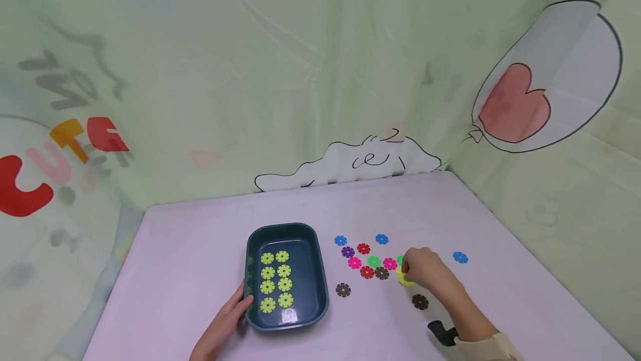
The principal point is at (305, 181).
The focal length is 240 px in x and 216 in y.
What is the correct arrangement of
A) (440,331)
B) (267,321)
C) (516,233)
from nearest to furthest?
1. (440,331)
2. (267,321)
3. (516,233)

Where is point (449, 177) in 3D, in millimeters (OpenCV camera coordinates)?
(490, -15, 814)

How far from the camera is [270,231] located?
0.612 metres

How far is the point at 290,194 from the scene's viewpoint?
30.01 inches

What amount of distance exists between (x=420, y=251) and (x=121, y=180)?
2.351ft

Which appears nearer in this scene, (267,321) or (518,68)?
(267,321)

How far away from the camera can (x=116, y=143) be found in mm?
560

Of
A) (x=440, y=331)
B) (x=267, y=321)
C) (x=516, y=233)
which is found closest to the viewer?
(x=440, y=331)

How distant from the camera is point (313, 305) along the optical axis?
1.645ft

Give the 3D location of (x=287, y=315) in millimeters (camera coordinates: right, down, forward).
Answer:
(-38, 300, 484)

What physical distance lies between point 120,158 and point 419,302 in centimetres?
78.6

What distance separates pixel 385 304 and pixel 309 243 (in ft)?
0.714

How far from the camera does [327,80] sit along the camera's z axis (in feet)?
1.615

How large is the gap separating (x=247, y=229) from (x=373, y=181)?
443mm

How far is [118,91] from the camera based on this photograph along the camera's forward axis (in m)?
0.445

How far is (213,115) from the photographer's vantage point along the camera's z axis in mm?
516

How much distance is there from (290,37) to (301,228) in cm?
45.3

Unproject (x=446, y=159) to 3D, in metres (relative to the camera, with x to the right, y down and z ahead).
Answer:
(0.461, -0.078, 0.782)

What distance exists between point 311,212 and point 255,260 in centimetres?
21.2

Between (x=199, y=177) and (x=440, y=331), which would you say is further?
(x=199, y=177)

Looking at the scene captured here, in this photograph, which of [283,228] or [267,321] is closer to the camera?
[267,321]

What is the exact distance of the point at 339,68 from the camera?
47.6cm

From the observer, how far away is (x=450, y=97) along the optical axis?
1.980ft
